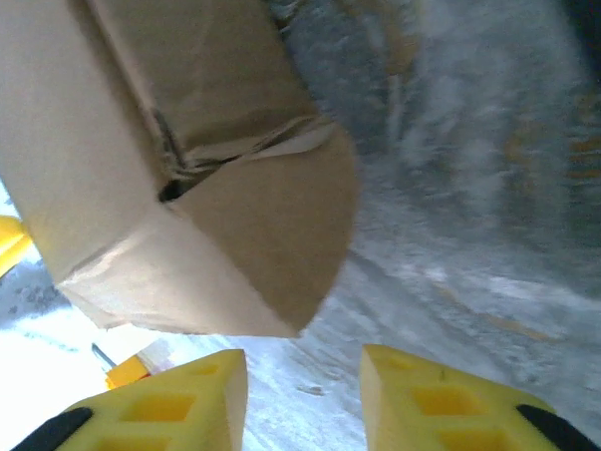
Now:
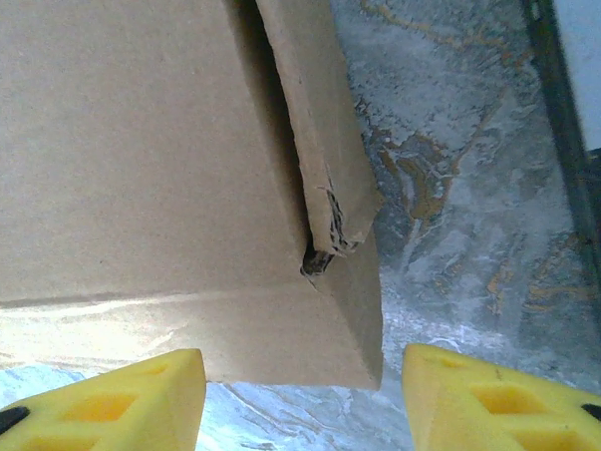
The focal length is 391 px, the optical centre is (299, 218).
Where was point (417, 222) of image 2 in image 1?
[396, 79]
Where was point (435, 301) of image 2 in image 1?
[439, 192]
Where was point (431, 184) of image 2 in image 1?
[399, 16]
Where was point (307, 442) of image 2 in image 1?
[349, 388]
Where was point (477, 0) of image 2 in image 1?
out of view
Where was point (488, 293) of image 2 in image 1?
[510, 165]
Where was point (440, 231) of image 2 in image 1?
[425, 85]
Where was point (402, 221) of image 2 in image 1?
[379, 83]
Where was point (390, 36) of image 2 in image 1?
out of view
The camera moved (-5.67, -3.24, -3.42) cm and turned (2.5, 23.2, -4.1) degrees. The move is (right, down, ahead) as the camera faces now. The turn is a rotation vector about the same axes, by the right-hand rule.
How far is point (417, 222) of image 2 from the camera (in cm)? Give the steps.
In image 1: (396, 79)
Lens distortion: small
Corrected for the turn = (396, 79) rotated by (-2.5, -23.2, 4.1) degrees = (244, 102)
Shift in x = 244 - 417 = -173 px
Pixels from centre = 244 - 299 = -55 px
Depth = (focal length × move right - pixels from centre × move ahead) / shift = (391 × (-5.67) - (-55) × (-3.42)) / (-173) = (-2216.97 - 188.1) / (-173) = -2405.07 / (-173) = 13.9 cm
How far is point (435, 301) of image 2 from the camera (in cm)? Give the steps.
In image 1: (439, 192)
Lens distortion: small
Corrected for the turn = (439, 192) rotated by (-2.5, -23.2, 4.1) degrees = (276, 214)
Shift in x = 276 - 435 = -159 px
Pixels from centre = 276 - 299 = -23 px
Depth = (focal length × move right - pixels from centre × move ahead) / shift = (391 × (-5.67) - (-23) × (-3.42)) / (-159) = (-2216.97 - 78.66) / (-159) = -2295.63 / (-159) = 14.4 cm
